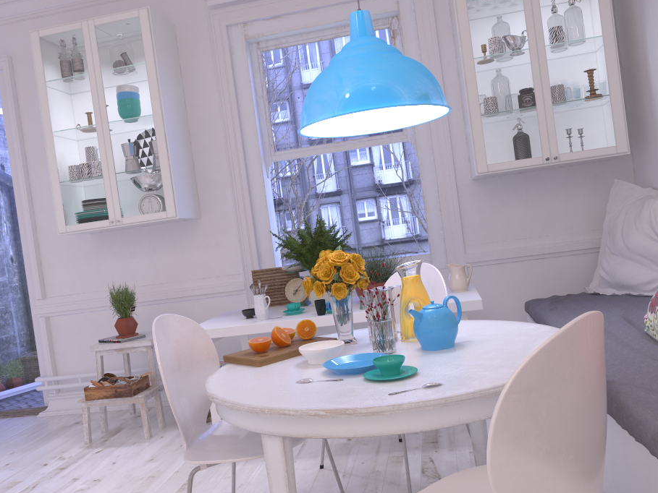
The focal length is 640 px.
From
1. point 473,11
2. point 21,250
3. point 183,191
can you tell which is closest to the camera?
point 473,11

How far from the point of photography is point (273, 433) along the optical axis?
159cm

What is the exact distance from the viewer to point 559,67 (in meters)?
3.54

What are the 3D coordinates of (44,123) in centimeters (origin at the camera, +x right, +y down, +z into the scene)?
(-180, -78, 404)

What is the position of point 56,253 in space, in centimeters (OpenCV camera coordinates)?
(-192, 5, 450)

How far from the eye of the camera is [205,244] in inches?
170

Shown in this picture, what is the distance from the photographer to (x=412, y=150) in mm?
7373

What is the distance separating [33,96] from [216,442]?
343cm

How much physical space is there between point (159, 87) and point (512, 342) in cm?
283

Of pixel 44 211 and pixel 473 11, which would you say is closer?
pixel 473 11

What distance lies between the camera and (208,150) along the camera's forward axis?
4.29 metres

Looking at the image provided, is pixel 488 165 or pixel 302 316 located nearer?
pixel 302 316

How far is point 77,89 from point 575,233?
3.21 meters

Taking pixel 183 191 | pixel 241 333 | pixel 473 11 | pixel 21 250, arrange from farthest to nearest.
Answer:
pixel 21 250, pixel 183 191, pixel 473 11, pixel 241 333

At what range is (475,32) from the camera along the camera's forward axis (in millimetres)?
3602

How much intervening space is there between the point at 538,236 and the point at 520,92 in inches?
36.2

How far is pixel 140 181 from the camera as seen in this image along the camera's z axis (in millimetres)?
3959

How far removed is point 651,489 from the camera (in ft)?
5.55

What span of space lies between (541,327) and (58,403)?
3667mm

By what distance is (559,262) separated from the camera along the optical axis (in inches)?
156

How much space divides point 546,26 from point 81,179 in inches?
114

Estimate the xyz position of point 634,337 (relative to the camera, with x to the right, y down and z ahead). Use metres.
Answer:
(1.15, 0.34, 2.43)
